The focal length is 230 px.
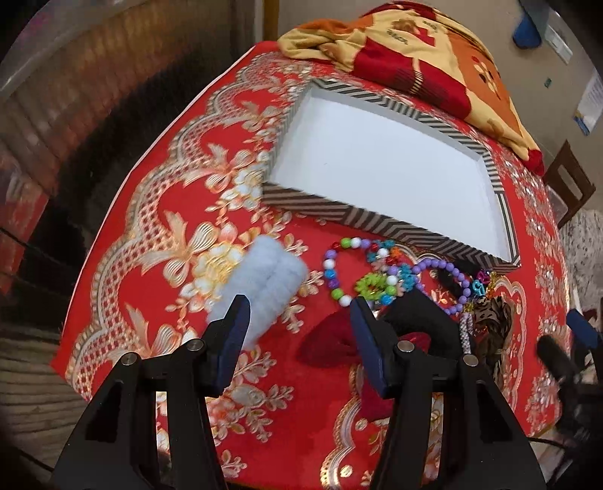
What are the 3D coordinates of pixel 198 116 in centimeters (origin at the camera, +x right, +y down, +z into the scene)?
(-14.5, -18.9, 27.6)

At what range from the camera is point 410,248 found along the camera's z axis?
225 mm

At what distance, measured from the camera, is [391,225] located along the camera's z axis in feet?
0.653

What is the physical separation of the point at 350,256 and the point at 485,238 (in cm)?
21.3

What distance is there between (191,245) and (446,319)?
0.246 m

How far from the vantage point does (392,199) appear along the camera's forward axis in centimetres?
24.5

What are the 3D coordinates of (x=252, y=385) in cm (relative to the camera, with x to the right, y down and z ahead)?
(-3.8, 11.3, 16.4)

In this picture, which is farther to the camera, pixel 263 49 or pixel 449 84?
pixel 263 49

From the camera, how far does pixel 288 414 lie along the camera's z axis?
0.514ft

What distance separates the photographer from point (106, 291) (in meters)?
0.175

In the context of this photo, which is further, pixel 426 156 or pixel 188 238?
pixel 426 156

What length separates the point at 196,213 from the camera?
21.7 cm

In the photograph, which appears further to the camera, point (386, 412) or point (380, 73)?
point (380, 73)

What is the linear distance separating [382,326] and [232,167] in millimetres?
225

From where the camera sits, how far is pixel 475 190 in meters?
0.278

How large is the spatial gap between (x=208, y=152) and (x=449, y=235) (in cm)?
30.7

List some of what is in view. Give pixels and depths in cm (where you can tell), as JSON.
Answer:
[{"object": "purple bead bracelet", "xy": [450, 281]}, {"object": "multicoloured bead bracelet", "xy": [352, 271]}, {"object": "fluffy pale-blue hair clip", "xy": [260, 290], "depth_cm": 16.1}, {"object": "dark red bow", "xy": [328, 350], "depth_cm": 17.1}, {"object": "shallow tray", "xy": [377, 222], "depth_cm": 20.2}]

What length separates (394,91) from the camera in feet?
1.199
